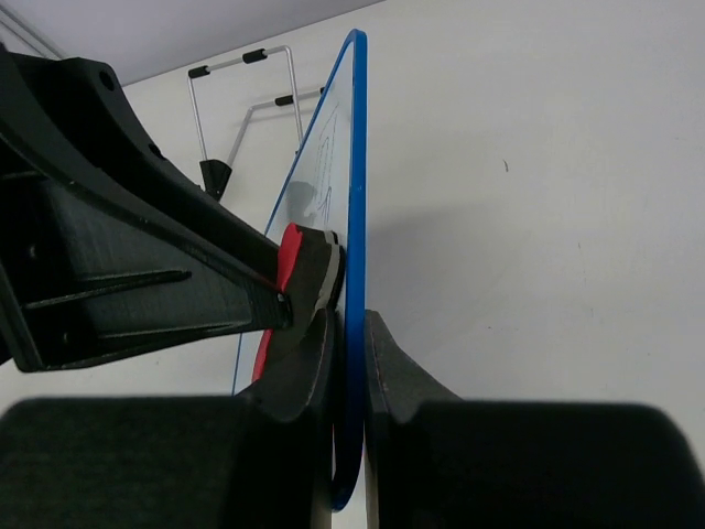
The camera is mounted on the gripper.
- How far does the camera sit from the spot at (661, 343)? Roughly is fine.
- 27 cm
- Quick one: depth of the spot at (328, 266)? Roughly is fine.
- 15 cm
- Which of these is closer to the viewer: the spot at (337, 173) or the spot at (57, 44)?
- The spot at (337, 173)
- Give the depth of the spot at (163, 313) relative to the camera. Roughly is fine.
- 15 cm
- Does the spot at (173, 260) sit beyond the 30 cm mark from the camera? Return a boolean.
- False
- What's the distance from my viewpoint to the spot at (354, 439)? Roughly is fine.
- 11 cm
